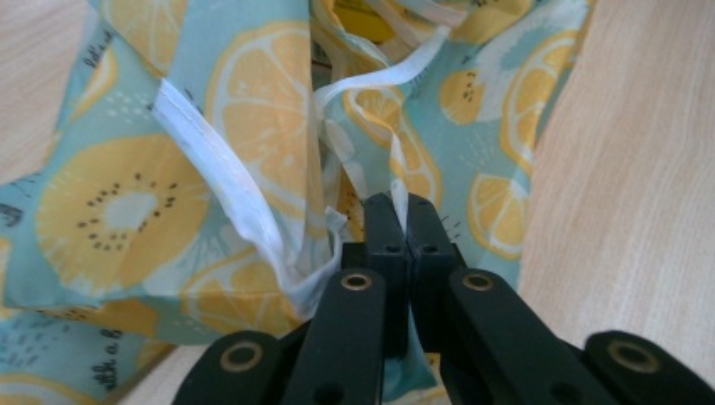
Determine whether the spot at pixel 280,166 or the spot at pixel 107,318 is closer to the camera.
the spot at pixel 280,166
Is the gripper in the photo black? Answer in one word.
Yes
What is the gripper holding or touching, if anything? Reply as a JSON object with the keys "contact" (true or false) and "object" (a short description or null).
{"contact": true, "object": "thin white strap or cord on the patterned fabric item"}
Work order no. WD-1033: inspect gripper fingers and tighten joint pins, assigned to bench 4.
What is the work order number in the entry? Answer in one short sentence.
The work order number is WD-1033.
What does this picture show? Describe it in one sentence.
A black robotic gripper pinches a thin white strap of a blue-green fabric item printed with yellow fruit slices, which lies on a light wood-grain surface.
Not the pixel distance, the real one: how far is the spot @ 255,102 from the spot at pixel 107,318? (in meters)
0.074 m
